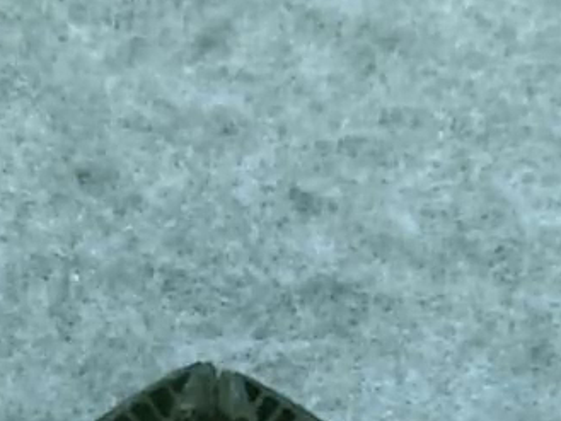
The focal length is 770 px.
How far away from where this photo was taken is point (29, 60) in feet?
0.486

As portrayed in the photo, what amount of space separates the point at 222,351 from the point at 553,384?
5.8cm

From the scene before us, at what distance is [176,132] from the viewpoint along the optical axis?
0.473ft

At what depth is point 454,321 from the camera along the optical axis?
0.136m

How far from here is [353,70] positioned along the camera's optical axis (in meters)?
0.145

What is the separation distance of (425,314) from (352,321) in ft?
0.043

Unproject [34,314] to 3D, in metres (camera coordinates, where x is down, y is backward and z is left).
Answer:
(0.019, -0.138, 0.045)

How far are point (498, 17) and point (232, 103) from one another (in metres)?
0.052

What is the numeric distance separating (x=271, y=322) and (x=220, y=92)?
1.74 inches

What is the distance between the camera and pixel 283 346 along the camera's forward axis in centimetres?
13.6

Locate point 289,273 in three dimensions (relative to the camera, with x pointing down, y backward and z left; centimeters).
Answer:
(1.1, -13.8, -0.2)

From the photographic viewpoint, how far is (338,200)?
14.1 centimetres

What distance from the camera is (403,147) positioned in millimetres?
142

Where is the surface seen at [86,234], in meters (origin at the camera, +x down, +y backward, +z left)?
(0.004, -0.141, 0.036)

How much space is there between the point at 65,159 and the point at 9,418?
48 millimetres

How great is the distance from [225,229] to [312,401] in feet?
0.114

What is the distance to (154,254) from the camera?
140 mm

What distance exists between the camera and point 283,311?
13.7 centimetres
